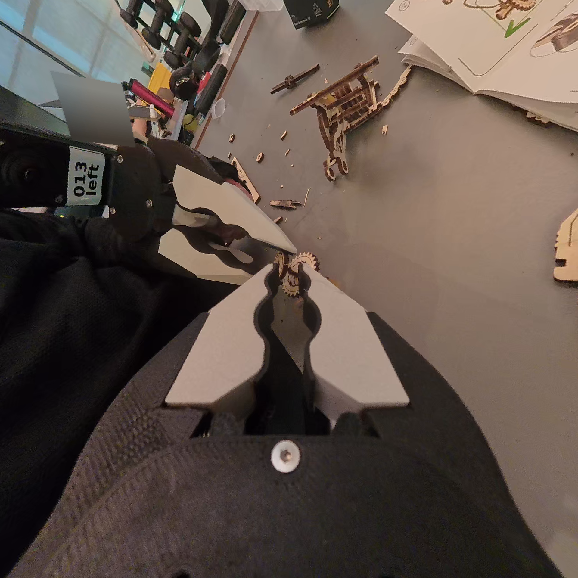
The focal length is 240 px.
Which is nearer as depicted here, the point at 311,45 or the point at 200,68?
the point at 311,45

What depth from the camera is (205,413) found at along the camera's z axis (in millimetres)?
61

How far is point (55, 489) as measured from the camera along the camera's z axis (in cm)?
15.6

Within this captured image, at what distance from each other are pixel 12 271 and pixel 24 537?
0.20 m

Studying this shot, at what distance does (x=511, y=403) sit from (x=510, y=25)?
0.20m

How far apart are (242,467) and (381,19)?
1.214ft

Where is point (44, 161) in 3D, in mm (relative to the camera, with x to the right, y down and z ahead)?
(-144, -75, 143)

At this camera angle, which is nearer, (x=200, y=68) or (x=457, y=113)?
(x=457, y=113)

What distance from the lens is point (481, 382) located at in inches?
4.32

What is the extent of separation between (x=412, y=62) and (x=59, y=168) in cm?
26.1

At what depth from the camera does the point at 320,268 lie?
20.4 centimetres

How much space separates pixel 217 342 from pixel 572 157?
6.78 inches

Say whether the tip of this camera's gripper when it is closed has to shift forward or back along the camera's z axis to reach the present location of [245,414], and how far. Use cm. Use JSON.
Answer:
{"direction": "back", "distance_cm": 7.9}

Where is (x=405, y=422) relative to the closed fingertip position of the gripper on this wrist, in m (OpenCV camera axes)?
(0.028, 0.048, -0.093)

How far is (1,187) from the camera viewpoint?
12.8 centimetres

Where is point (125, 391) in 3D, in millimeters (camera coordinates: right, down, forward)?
(-44, 28, 65)

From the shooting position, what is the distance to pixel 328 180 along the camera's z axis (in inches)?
8.52

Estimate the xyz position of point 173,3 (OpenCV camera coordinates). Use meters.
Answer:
(-1.755, -4.339, 3.685)

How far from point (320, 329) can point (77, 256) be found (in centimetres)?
35.7

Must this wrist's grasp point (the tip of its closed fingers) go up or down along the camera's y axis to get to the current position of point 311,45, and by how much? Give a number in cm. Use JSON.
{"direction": "up", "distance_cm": 32.3}

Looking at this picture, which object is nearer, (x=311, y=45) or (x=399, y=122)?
(x=399, y=122)

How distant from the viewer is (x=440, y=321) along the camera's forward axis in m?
0.13

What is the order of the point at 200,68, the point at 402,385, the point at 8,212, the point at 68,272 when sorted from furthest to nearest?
the point at 200,68, the point at 8,212, the point at 68,272, the point at 402,385

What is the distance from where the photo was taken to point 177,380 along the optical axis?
6.8 cm

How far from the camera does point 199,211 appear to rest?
174 millimetres

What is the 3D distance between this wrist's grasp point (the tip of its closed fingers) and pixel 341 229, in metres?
0.07

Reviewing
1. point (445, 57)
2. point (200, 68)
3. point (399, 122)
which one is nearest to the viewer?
point (445, 57)
